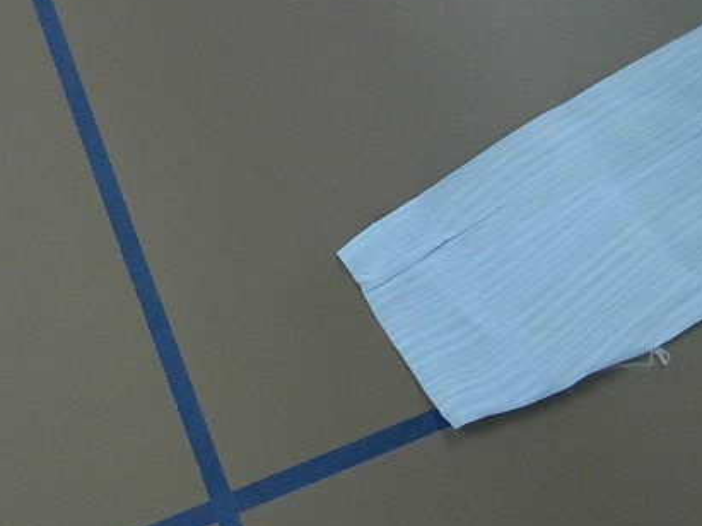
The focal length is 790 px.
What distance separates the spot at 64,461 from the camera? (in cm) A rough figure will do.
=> 35
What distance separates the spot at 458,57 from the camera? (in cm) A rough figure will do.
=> 41
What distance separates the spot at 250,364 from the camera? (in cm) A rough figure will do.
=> 37
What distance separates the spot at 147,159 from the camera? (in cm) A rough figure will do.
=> 39
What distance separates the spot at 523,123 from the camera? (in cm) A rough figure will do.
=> 41
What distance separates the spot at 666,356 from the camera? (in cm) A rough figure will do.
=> 38
